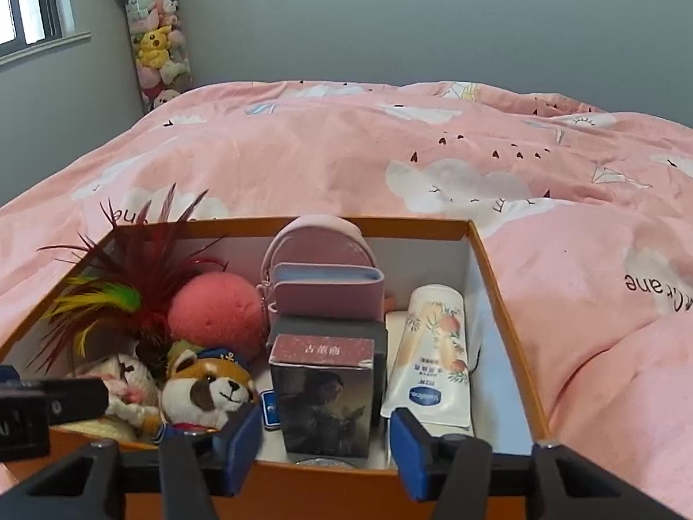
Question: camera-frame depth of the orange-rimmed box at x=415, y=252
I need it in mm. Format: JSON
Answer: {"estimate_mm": 316}

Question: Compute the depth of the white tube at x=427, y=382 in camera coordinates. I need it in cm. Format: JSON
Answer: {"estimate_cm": 26.7}

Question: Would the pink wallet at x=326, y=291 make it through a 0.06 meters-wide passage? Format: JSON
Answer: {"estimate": true}

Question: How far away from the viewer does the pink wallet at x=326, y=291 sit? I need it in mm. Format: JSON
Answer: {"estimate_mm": 261}

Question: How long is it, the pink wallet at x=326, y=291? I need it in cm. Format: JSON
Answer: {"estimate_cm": 6.8}

